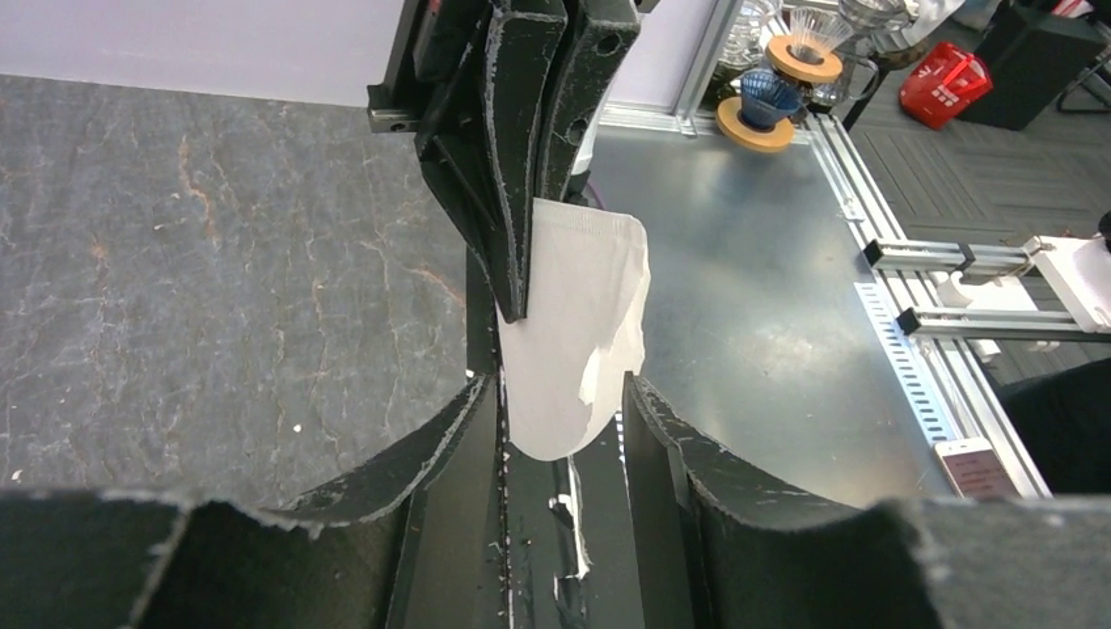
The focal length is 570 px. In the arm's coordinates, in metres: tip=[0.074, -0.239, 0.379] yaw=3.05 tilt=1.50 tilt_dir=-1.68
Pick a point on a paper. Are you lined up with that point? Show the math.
Paper: at (573, 347)
Going straight down, the gripper lands at: (491, 608)
Offset right in the image ≈ 0.010 m
Offset up in the image ≈ 0.032 m
Image right, in the arm's axes = (cos(yaw), sin(yaw)) = (cos(3.05), sin(3.05)) = (-0.996, 0.091)
Image up, in the arm's axes = (-sin(yaw), cos(yaw)) = (-0.091, -0.996)
Move = offset right * image right + offset up * image up = 0.010 * (-0.996, 0.091) + 0.032 * (-0.091, -0.996) = (-0.013, -0.031) m
Target = tip + move = (0.074, -0.239) + (-0.013, -0.031) = (0.061, -0.270) m
Length of the move = sqrt((-0.013)^2 + (-0.031)^2) = 0.034 m
Lined up (within 0.02 m)? 0.034 >= 0.02, so no
